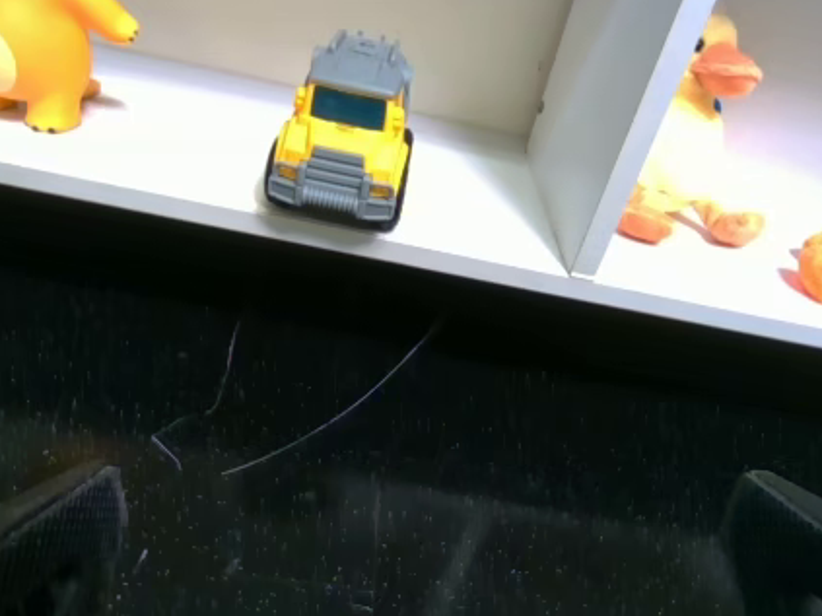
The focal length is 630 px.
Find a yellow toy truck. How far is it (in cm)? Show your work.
Pixel: (337, 164)
Edge pixels: (295, 114), (410, 141)
Size in pixels = √((410 − 295)² + (141 − 114)²) = 118 px
Actual size ≈ 5.1 cm
Depth = focal length × actual size / size in pixels = 630 × 5.1 / 118 = 27.2 cm
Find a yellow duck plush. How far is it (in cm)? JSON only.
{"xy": [683, 171], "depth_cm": 35.3}
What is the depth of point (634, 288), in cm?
29.9
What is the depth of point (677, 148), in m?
0.349
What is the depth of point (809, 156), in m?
0.418
